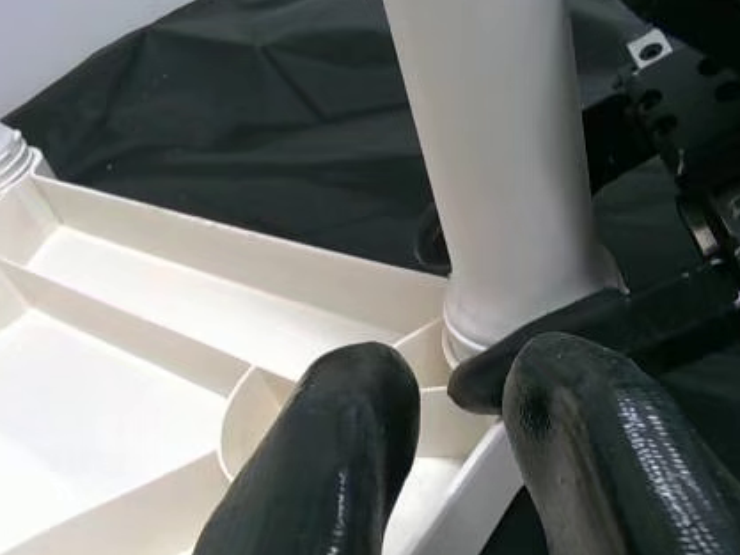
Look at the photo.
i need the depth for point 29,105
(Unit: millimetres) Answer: About 496 mm.
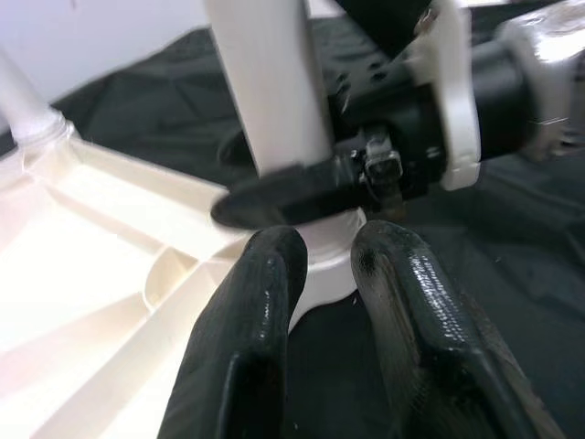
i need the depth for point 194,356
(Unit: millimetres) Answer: About 60 mm.
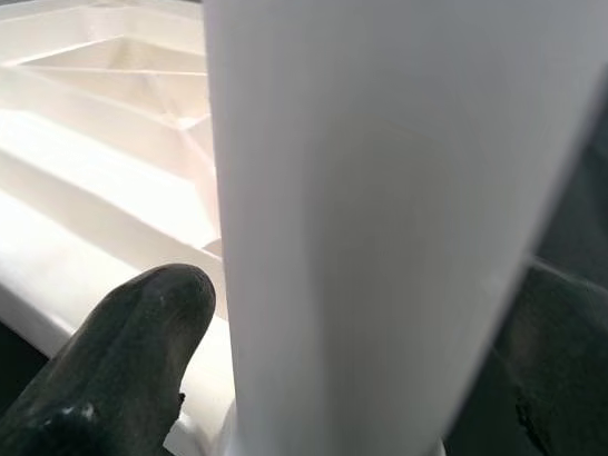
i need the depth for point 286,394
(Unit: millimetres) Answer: About 70 mm.
